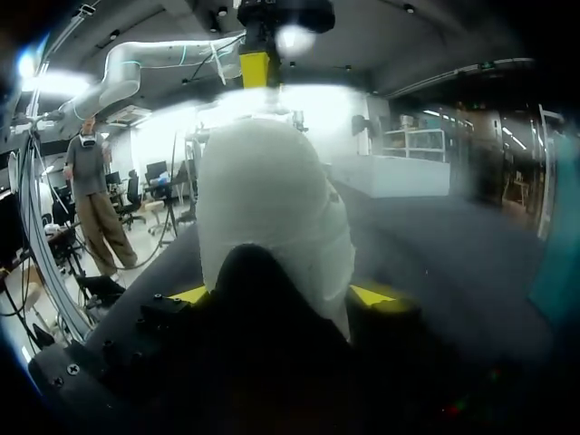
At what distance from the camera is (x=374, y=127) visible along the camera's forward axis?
168.07 inches

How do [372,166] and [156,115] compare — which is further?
[156,115]

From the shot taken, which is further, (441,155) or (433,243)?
(441,155)

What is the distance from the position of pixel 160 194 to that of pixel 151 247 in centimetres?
69.8

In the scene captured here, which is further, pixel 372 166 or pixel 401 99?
pixel 401 99

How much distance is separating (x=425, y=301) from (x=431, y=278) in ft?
0.114

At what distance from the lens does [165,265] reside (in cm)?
19.8

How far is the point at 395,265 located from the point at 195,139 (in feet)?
6.652

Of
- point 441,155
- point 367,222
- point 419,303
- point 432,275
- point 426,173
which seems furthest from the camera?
point 441,155

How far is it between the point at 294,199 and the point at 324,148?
4.803 metres

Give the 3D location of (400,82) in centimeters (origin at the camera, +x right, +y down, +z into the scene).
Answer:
(274.3, -324.5, 302.2)

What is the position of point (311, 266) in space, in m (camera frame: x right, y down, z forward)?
(0.011, 0.020, 0.079)

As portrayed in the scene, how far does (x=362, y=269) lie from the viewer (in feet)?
0.540

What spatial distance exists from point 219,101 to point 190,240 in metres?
4.526

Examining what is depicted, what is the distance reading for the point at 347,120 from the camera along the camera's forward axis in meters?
4.223

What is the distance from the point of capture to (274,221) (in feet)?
0.237

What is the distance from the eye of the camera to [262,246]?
0.238 ft

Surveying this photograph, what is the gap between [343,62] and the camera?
3207 millimetres

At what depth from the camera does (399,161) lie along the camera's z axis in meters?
0.388

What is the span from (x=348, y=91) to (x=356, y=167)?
4.902 metres

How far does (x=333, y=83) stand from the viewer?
3843mm

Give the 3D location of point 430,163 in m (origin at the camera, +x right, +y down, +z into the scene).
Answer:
(0.391, -0.152, 0.387)

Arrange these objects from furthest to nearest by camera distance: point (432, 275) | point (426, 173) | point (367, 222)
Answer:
point (426, 173) → point (367, 222) → point (432, 275)
